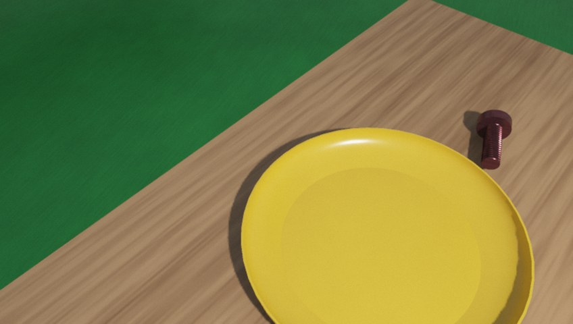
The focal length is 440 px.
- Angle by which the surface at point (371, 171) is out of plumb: 90°
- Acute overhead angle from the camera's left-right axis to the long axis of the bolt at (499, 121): 70°
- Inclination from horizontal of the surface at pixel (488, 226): 23°
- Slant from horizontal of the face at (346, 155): 24°
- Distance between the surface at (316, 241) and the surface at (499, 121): 6 in
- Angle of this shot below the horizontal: 50°
